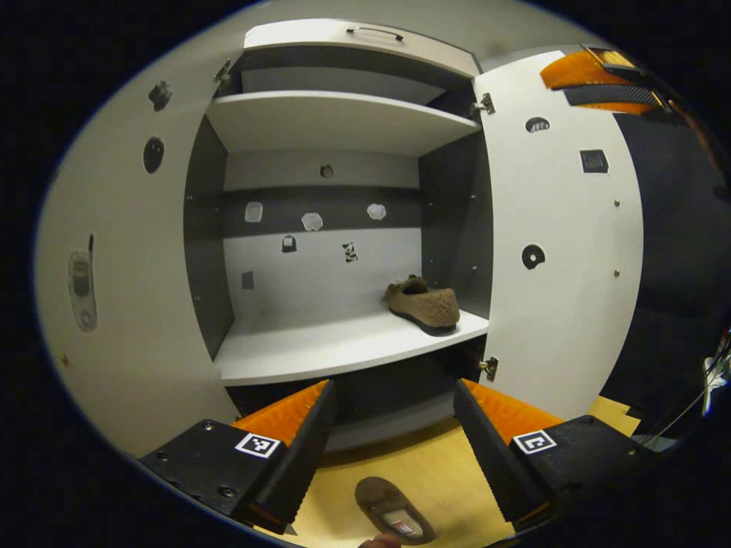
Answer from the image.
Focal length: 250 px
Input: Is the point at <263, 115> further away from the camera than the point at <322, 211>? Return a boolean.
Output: false
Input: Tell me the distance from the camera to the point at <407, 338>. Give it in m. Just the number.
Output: 0.389
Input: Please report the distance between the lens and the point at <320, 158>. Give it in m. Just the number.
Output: 0.513
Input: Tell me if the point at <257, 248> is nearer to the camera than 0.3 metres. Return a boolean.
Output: false
